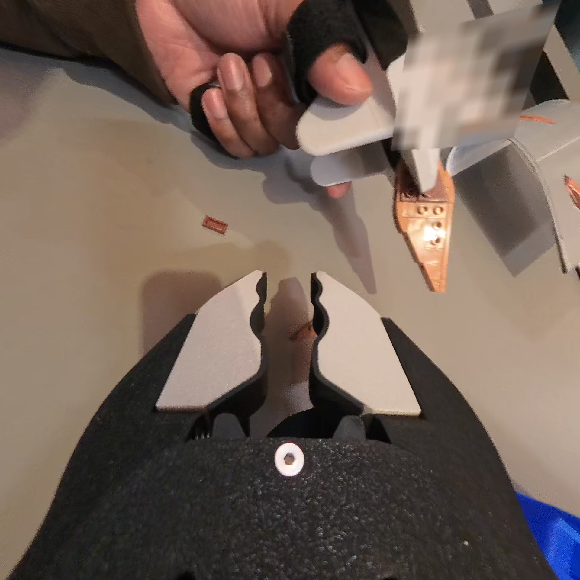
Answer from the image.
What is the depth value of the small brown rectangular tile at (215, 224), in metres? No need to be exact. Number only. 0.17
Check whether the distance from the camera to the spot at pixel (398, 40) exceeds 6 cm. Yep.
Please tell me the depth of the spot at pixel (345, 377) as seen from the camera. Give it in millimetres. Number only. 72
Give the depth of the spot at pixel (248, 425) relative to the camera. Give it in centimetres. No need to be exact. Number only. 14
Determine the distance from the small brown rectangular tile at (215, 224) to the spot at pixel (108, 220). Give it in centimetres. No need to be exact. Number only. 7
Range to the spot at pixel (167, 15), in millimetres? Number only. 123
